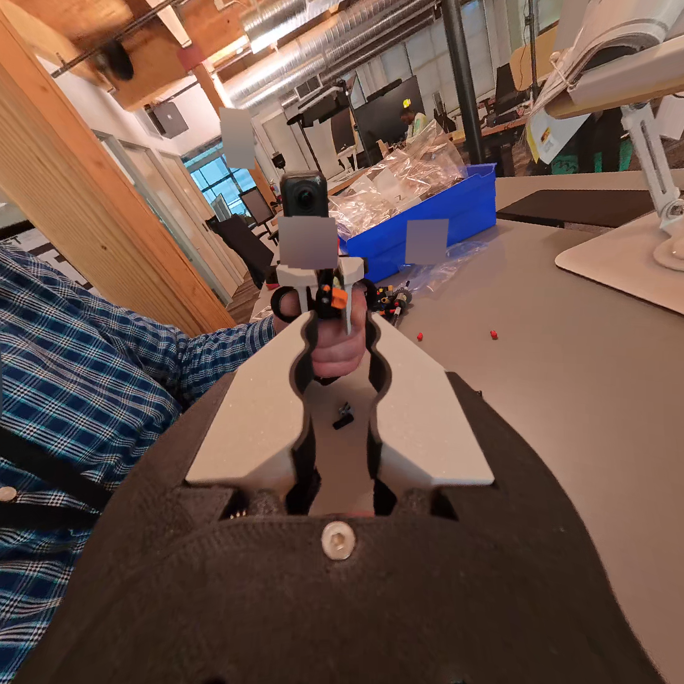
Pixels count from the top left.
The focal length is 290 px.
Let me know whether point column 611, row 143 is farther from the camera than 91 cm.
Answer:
Yes.
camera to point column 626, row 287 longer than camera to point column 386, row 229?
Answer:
No.
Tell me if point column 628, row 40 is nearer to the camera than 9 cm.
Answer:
No.
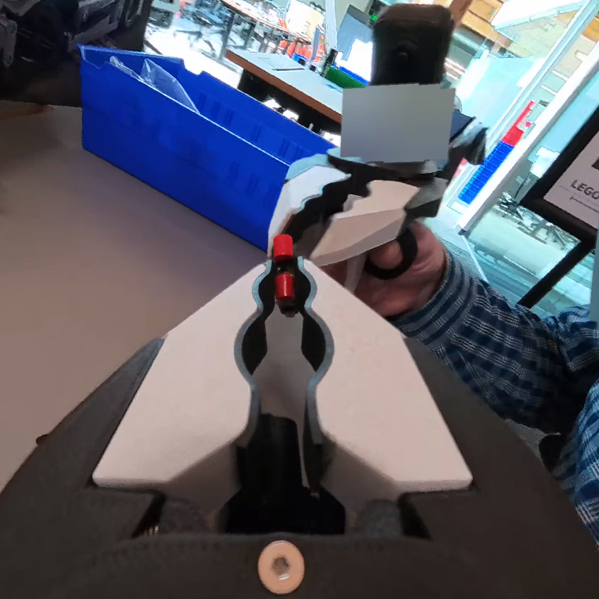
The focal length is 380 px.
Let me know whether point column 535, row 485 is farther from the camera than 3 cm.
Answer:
Yes.
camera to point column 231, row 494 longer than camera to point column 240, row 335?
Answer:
No.
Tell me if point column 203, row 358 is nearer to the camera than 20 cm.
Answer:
Yes.
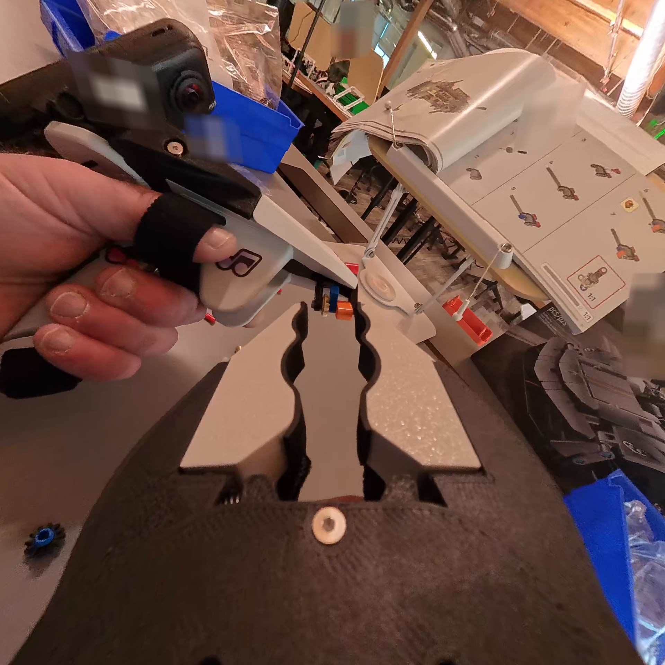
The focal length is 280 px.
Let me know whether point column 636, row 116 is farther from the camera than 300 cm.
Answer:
Yes.
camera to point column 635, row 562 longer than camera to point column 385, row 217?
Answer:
No.
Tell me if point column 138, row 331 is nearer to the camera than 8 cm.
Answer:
No.
